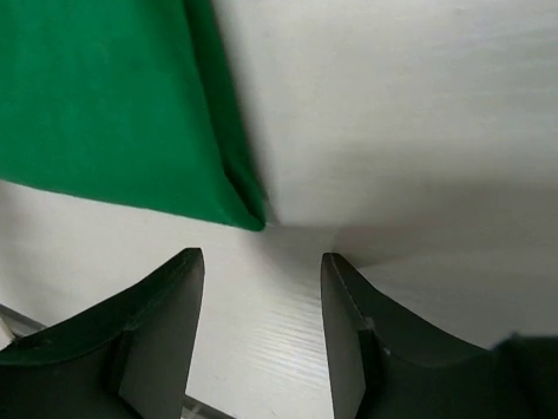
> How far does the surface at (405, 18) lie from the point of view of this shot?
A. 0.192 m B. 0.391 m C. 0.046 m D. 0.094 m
D.
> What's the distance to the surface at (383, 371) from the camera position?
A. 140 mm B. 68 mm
B.
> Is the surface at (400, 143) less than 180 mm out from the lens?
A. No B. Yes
B.
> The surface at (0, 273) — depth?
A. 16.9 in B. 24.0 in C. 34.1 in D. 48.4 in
A.
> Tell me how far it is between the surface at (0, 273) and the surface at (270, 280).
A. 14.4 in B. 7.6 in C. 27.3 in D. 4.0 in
A.
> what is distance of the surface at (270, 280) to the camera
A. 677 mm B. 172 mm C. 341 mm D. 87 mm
B.
